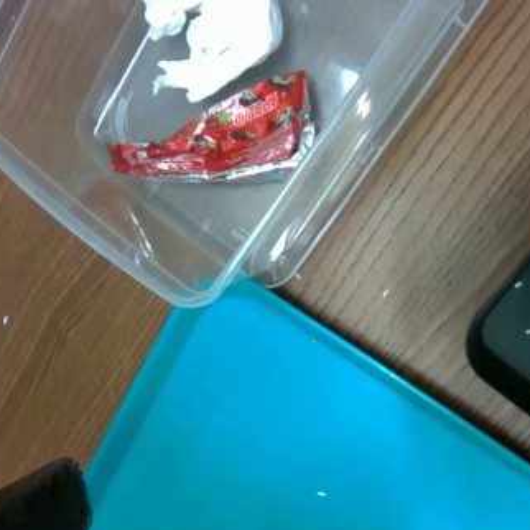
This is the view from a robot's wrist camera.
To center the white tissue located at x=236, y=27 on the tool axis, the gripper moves 6.2 centimetres left and 8.4 centimetres up.
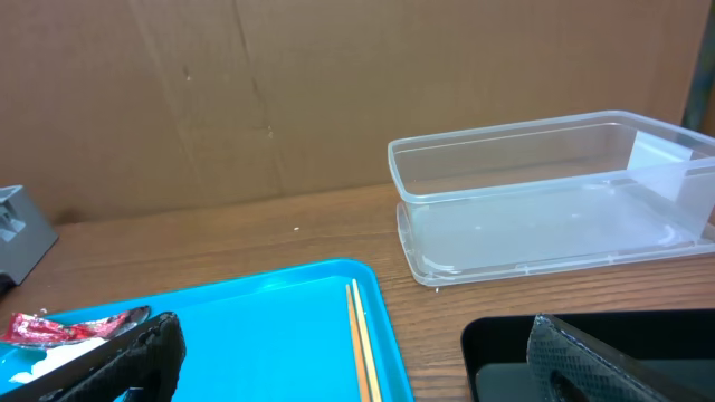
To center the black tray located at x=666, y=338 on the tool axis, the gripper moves 22.2 centimetres right and 12.6 centimetres down.
